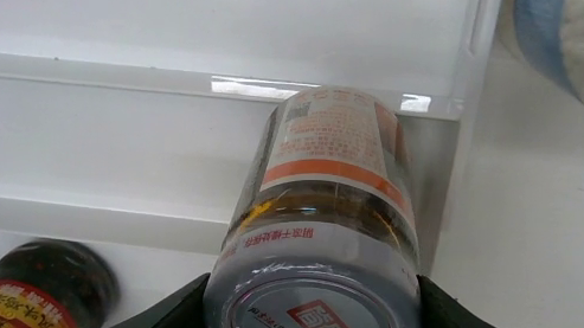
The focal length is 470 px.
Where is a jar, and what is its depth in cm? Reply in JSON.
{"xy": [313, 295], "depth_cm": 11.8}
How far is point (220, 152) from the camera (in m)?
0.231
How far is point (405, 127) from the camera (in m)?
0.219
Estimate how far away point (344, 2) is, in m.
0.192
